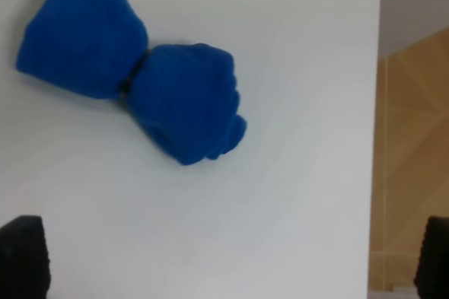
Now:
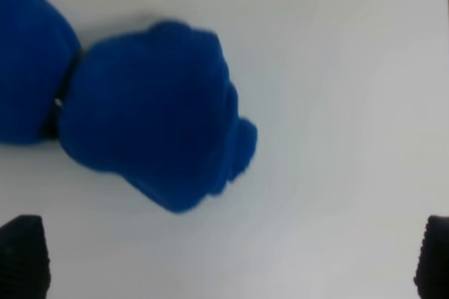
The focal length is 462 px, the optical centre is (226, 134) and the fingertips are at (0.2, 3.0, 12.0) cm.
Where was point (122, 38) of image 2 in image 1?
[177, 47]
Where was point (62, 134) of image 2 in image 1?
[131, 93]
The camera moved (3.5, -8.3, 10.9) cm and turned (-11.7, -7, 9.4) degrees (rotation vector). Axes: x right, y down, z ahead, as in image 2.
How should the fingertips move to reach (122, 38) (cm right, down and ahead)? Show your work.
Match in image 1: (177, 47)
Lens distortion: small
With the camera's turn undone = (177, 47) rotated by (11.7, 7, -9.4) degrees = (210, -49)
Shift in x = 210 - 122 = 88 px
Pixels from centre = 210 - 226 = -16 px
Depth = (focal length · move right - pixels from centre · move ahead) / shift = (462 · 3.5 - (-16) · 10.9) / 88 = (1617 - (-174.4)) / 88 = 1791.4 / 88 = 20.4 cm
Right of the camera = (x - centre x) · depth / focal length = (122 - 226) · 20.4 / 462 = -4.6 cm
Down from the camera = (y - centre y) · depth / focal length = (38 - 134) · 20.4 / 462 = -4.2 cm
From the fingertips = (right, down, depth) - fingertips = (-4.6, -4.2, 20.4) - (0.2, 3.0, 12.0) = (-4.8, -7.2, 8.4) cm
Would the fingertips close on that exact spot? no
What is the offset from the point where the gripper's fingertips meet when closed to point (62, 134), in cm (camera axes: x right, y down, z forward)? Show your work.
Match in image 1: (131, 93)
Lens distortion: small
With the camera's turn undone = (131, 93) rotated by (11.7, 7, -9.4) degrees = (173, 9)
Shift in y = 9 - 134 = -125 px
Pixels from centre = 9 - 134 = -125 px
Depth = (focal length · move down - pixels from centre · move ahead) / shift = (462 · (-8.3) - (-125) · 10.9) / (-125) = (-3834.6 - (-1362.5)) / (-125) = -2472.1 / (-125) = 19.8 cm
Right of the camera = (x - centre x) · depth / focal length = (62 - 226) · 19.8 / 462 = -7.0 cm
Down from the camera = (y - centre y) · depth / focal length = (134 - 134) · 19.8 / 462 = 0.0 cm
From the fingertips = (right, down, depth) - fingertips = (-7.0, 0.0, 19.8) - (0.2, 3.0, 12.0) = (-7.2, -3.0, 7.8) cm
Would the fingertips close on that exact spot? no
